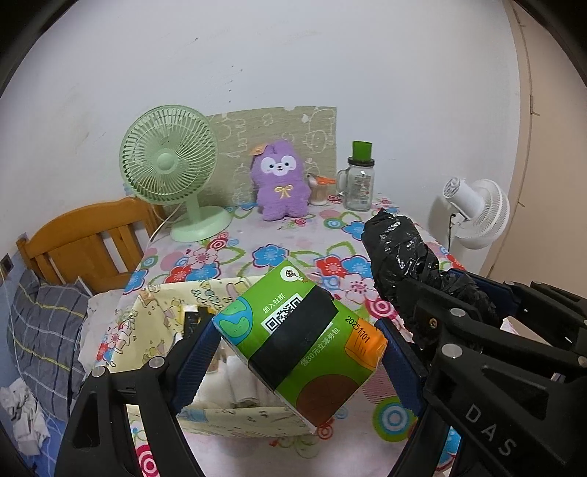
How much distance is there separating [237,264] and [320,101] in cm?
50.6

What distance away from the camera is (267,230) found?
528 mm

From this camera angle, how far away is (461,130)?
620 mm

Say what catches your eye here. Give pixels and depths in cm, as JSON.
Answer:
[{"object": "green tissue pack", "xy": [301, 341], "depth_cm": 9.6}, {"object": "roll", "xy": [399, 252], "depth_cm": 12.4}, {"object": "yellow fabric storage box", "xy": [154, 319], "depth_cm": 23.6}]

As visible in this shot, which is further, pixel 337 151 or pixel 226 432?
pixel 337 151

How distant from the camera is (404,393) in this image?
69 millimetres

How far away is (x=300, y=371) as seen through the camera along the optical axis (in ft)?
0.29

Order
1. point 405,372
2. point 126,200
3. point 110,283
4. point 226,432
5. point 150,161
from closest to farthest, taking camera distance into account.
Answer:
point 405,372, point 226,432, point 150,161, point 126,200, point 110,283

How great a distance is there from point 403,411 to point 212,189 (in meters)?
0.69

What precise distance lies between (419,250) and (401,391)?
0.08 m

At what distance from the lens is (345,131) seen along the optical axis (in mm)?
597

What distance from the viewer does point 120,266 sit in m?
0.68

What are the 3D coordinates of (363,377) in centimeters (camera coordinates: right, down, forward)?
(3.0, 5.3, 8.6)

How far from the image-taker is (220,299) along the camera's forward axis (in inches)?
9.87

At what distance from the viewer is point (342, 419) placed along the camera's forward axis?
194 millimetres

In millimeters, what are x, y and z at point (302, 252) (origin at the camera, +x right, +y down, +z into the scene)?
(14, -8, 449)

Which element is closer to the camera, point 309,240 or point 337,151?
point 309,240

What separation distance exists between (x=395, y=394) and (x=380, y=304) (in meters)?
0.15
